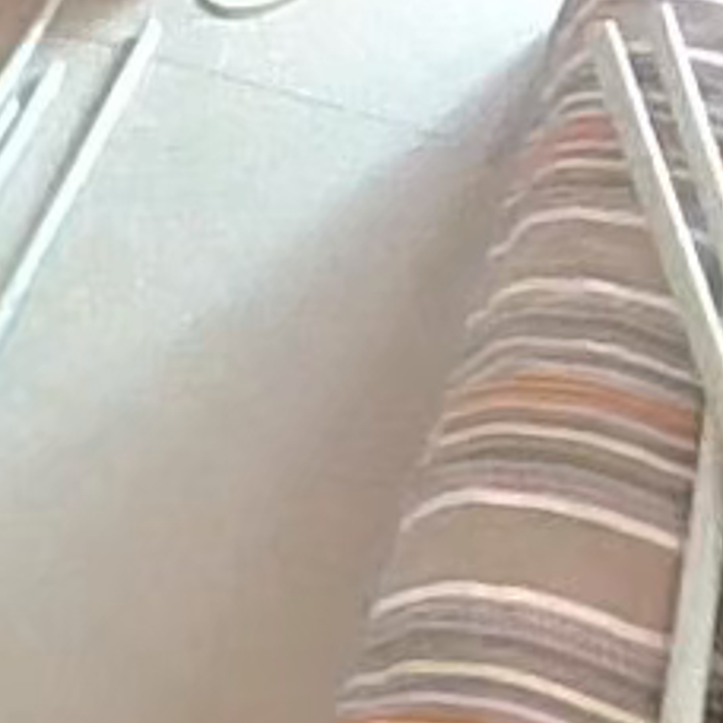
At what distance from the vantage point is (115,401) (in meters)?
1.362

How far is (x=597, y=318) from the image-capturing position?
813 mm

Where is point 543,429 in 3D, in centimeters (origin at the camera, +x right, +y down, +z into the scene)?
(7.6, 2.8, 78.5)

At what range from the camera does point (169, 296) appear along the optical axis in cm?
142.9

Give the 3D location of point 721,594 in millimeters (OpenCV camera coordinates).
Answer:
(135, 87, 723)

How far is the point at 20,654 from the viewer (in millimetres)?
1239

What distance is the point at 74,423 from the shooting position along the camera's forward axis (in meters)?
1.351

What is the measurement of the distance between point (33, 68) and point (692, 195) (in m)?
0.868

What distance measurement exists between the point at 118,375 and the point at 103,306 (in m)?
0.071

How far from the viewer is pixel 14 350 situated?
1.390m

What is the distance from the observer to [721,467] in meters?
0.748

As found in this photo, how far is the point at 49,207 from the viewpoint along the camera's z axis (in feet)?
4.839

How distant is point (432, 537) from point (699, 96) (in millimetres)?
263

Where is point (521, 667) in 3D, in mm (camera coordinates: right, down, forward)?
(59, 114, 713)

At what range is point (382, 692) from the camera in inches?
28.37

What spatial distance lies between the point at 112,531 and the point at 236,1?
0.603 metres
